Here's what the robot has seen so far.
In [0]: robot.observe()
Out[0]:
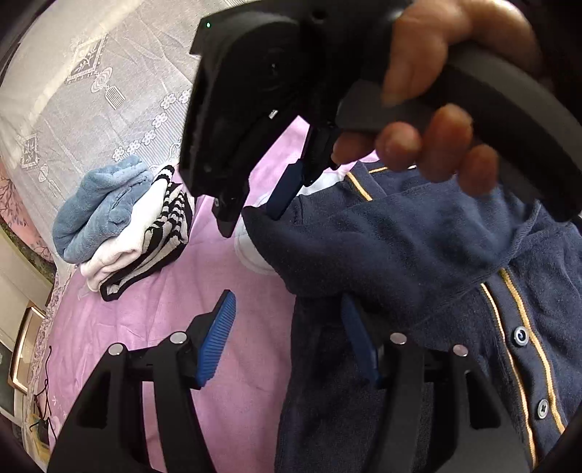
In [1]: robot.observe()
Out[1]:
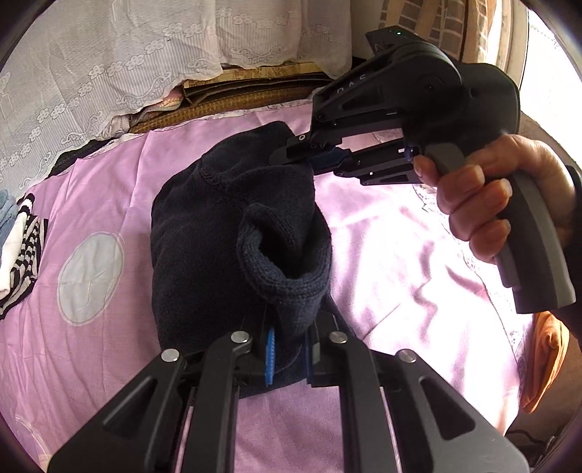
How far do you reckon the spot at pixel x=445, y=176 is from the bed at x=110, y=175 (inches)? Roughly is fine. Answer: 21 inches.
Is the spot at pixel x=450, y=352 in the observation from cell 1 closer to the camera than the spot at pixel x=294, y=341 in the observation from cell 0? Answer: No.
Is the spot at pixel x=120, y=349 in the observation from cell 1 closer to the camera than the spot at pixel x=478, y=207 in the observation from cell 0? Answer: No.
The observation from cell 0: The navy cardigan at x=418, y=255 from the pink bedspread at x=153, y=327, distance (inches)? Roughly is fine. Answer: 11 inches.
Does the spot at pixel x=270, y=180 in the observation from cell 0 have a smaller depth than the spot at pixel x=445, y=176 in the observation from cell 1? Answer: No.
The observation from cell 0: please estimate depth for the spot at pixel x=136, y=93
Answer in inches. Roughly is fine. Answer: 17 inches.
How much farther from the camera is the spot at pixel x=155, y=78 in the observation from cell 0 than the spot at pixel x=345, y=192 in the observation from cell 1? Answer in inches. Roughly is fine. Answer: 4 inches.
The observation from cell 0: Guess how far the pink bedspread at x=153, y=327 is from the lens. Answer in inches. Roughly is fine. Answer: 8 inches.
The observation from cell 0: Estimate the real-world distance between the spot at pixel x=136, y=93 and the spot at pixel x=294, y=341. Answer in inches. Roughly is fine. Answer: 29 inches.
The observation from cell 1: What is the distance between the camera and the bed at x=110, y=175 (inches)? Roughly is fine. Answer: 14 inches.
